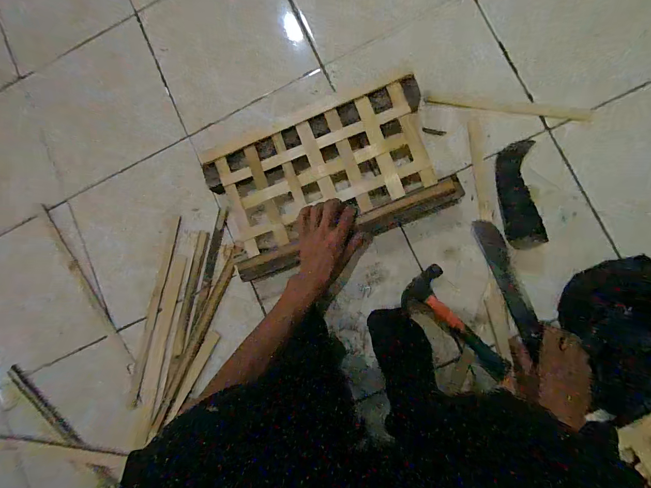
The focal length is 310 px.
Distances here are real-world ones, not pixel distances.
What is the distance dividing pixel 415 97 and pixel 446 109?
0.279ft

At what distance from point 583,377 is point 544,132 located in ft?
1.298

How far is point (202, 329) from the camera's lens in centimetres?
59.1

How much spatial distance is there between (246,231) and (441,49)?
0.494m

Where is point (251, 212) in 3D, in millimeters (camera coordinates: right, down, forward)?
(-134, -57, 560)

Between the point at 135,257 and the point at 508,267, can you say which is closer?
the point at 508,267

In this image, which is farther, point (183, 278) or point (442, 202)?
point (183, 278)

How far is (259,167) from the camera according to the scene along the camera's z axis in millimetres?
551

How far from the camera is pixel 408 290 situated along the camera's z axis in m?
0.557

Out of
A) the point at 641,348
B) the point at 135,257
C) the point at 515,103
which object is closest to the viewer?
the point at 641,348

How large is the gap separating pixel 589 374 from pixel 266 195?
1.853ft

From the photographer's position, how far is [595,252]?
52.7 centimetres

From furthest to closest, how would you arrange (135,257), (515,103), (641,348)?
(135,257) > (515,103) > (641,348)

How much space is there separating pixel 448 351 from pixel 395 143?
362 mm

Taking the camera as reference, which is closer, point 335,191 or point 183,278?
point 335,191

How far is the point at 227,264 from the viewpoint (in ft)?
1.962

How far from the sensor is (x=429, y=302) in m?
0.544

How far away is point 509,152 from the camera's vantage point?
0.550 meters

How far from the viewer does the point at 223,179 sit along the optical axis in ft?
1.830

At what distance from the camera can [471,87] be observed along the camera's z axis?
57.8 cm

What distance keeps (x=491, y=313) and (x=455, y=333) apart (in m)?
0.073

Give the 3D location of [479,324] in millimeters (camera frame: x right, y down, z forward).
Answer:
(264, 138, 537)

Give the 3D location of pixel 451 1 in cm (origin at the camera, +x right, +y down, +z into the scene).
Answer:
(23.0, -44.4, 58.0)
